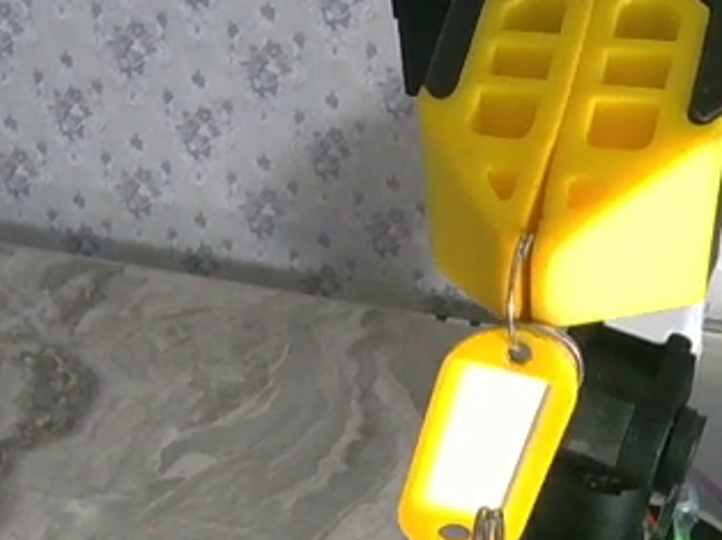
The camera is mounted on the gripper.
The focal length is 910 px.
Estimate the camera's range to point column 412, row 295. Tell me briefly.
841 mm.
what is the distance from camera to point column 389, row 56 minus the distance to point column 166, row 490
Tell me briefly.
by 201 mm
Which object, point column 283, row 37 or point column 592, row 364, has more distance to the camera? Answer in a sentence.
I'd go with point column 283, row 37.
What depth does the camera see point column 290, row 297 at? Tell me briefly.
762 mm, roughly.
